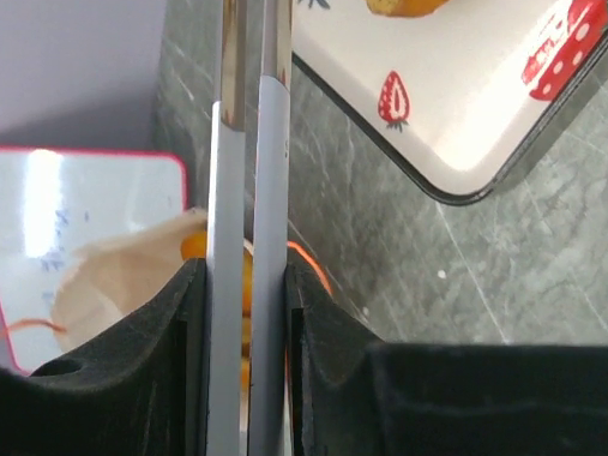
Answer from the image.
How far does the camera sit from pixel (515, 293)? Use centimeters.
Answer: 38.2
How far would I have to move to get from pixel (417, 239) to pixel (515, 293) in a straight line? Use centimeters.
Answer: 8.8
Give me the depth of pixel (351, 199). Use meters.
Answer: 0.486
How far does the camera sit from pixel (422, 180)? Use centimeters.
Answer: 39.6
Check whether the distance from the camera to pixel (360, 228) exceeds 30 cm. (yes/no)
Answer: yes
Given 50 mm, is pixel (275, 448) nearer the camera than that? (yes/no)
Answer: no
